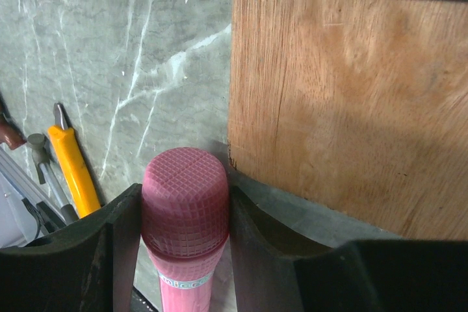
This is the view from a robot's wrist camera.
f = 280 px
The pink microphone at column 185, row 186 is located 3.0 centimetres from the end effector's fingertips.
